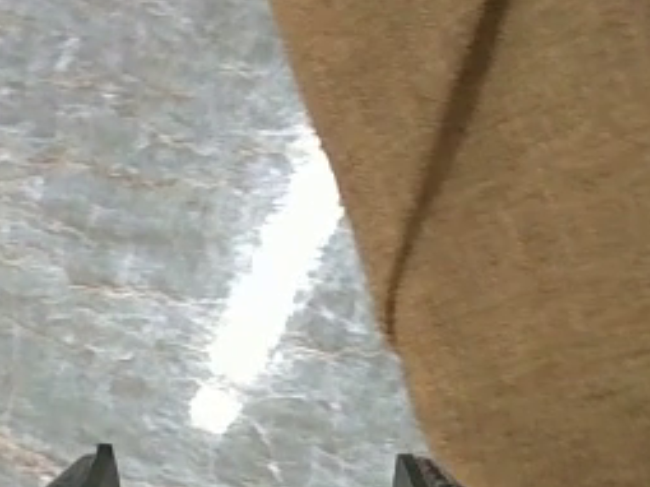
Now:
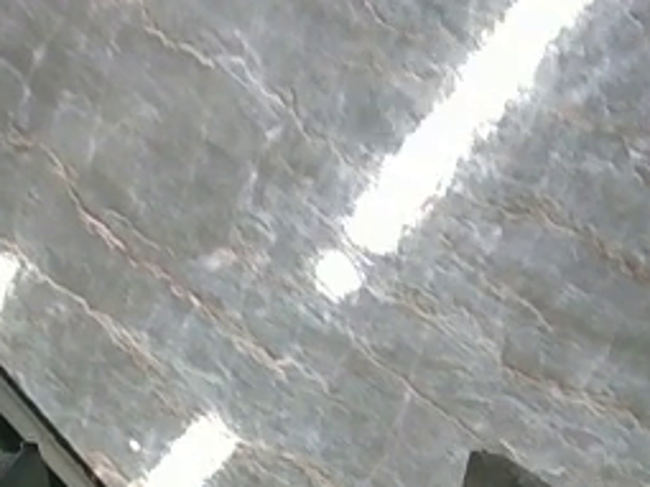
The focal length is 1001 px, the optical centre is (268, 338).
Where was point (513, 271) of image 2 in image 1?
[58, 207]
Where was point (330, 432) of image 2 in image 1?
out of view
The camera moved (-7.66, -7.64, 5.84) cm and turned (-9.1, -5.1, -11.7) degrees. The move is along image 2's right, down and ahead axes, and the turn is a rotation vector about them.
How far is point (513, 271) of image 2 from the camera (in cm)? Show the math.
Same point in image 1: (58, 207)
Lens distortion: small
Without the rotation = (58, 207) rotated by (9.1, 5.1, 11.7) degrees = (191, 12)
Parallax in x = 191 - 513 = -322 px
Pixels from centre = 191 - 268 = -77 px
Depth = (focal length * move right - pixels from centre * move ahead) / parallax = (1001 * (-7.66) - (-77) * 5.84) / (-322) = (-7667.66 - (-449.68)) / (-322) = -7217.98 / (-322) = 22.4 cm
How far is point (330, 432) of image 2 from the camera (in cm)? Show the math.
Same point in image 1: out of view, so can't triangulate
Estimated depth ≈ 25.8 cm
